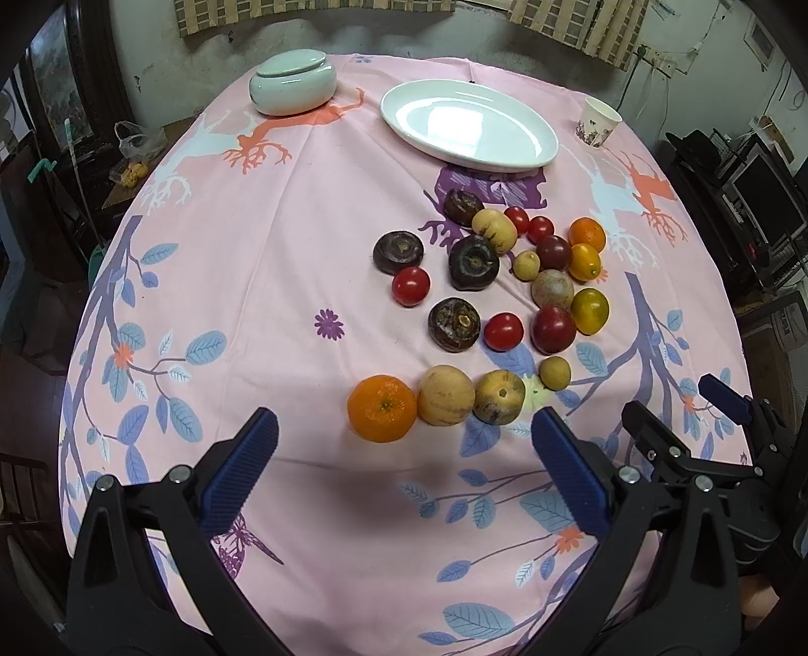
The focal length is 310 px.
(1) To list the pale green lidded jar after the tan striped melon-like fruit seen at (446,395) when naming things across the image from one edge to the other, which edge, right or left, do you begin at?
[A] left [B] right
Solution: [B]
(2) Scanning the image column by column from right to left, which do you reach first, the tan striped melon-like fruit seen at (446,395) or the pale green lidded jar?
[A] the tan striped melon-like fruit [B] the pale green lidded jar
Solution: [A]
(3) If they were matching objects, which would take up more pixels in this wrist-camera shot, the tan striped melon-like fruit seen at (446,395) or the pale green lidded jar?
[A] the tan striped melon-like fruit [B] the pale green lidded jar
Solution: [A]
